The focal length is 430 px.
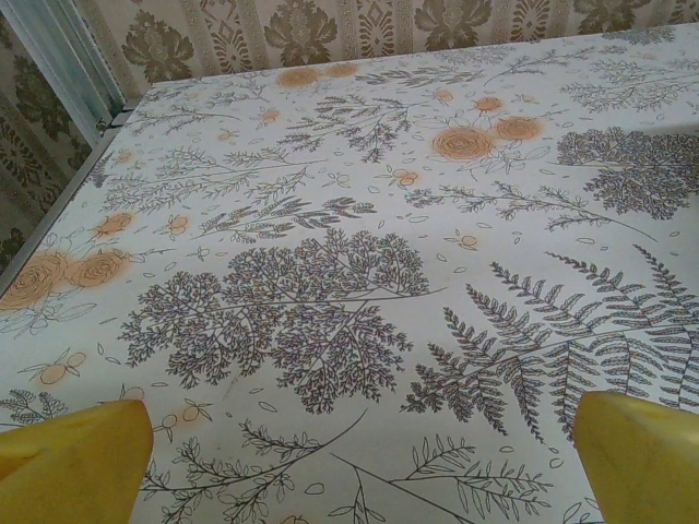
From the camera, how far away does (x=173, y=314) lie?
217 millimetres

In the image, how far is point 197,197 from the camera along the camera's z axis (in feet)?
0.928

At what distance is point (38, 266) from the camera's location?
254mm

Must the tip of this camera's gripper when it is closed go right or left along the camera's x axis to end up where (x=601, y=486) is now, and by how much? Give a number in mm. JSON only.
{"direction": "right", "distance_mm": 48}

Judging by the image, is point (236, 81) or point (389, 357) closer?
point (389, 357)

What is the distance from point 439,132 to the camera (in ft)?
0.990

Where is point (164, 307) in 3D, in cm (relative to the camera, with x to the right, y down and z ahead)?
(-9.9, 2.3, 22.1)

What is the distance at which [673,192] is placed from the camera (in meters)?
0.235

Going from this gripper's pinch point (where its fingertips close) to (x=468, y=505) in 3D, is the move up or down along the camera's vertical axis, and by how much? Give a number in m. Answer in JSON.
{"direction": "down", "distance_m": 0.050}

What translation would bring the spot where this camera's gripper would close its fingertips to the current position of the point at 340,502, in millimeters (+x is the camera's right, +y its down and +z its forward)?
(-6, 51, 57)

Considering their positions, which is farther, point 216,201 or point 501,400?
point 216,201

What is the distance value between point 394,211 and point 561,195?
3.79 inches

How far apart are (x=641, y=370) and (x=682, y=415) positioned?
11.1 centimetres

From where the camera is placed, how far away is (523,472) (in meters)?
0.151

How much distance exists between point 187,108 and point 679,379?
0.389 meters

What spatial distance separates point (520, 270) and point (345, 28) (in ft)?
0.999

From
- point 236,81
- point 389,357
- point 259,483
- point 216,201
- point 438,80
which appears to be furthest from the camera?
point 236,81

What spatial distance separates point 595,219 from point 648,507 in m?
0.188

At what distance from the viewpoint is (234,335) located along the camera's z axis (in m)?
0.204

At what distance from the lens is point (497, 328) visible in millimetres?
191

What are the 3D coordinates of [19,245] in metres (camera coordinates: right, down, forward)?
(-0.273, -0.014, 0.344)

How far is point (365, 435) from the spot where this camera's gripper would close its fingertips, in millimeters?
79

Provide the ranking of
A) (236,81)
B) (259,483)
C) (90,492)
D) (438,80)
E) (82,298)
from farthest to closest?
(236,81) → (438,80) → (82,298) → (259,483) → (90,492)

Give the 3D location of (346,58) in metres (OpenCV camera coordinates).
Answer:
(-0.006, -0.201, 0.416)

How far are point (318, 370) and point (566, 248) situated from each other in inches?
5.50

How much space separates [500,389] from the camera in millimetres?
172

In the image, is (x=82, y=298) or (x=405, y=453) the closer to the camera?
(x=405, y=453)
